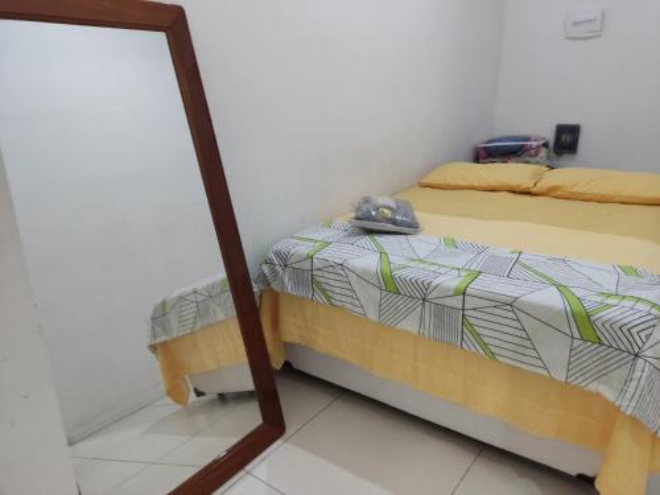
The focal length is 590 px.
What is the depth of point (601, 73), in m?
3.359
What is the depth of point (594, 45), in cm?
334.7
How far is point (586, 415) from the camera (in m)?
1.652
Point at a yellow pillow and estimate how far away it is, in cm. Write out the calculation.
Location: (485, 177)
Opposite edges: (420, 181), (541, 176)
Size in the image = sqrt((541 - 420)^2 + (181 - 176)^2) = 121 px
True size: about 62.0 cm
Depth = focal length * true size / size in the image = 590 * 62.0 / 121 = 302.3 cm
